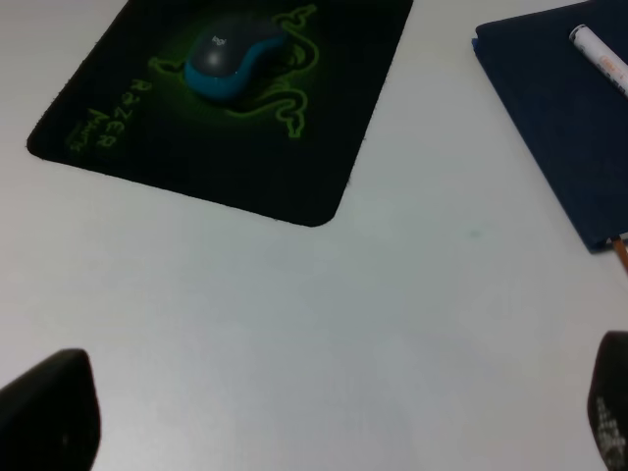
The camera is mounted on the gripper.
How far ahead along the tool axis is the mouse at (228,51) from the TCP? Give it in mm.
368 mm.
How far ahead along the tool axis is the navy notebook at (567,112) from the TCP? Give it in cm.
33.4 cm.
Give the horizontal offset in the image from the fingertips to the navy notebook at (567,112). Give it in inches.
Right 7.0 in.
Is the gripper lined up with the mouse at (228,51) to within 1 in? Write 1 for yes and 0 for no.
0
